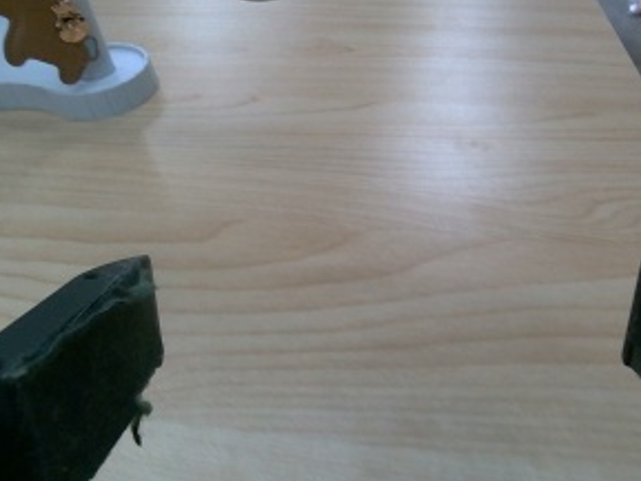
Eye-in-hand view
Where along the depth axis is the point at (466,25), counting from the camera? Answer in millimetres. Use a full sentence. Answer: The point at (466,25) has a depth from the camera of 323 millimetres.
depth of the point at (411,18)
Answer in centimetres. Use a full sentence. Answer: Relative to the camera, the point at (411,18) sits at a depth of 33.3 centimetres.
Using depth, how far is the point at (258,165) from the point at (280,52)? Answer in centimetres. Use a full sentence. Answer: The segment joining the point at (258,165) and the point at (280,52) has a length of 11.5 centimetres.
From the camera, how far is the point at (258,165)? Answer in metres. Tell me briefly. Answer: The point at (258,165) is at a depth of 0.229 metres.
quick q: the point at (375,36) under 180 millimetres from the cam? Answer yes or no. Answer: No
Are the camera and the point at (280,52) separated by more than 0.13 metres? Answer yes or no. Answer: Yes
